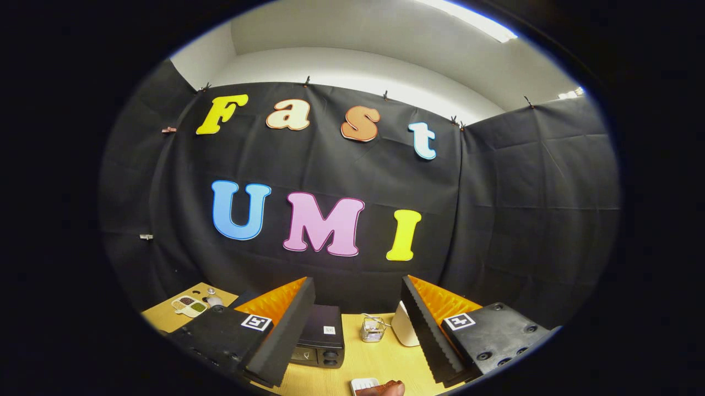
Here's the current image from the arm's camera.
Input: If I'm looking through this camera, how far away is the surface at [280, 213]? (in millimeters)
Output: about 757 millimeters
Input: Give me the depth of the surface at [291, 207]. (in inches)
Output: about 30.3 inches
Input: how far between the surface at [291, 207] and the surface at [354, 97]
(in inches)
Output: about 32.1 inches
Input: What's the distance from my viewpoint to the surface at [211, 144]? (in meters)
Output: about 0.682 meters
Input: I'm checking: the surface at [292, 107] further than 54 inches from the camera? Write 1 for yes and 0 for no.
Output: 0
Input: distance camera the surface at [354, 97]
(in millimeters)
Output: about 902 millimeters
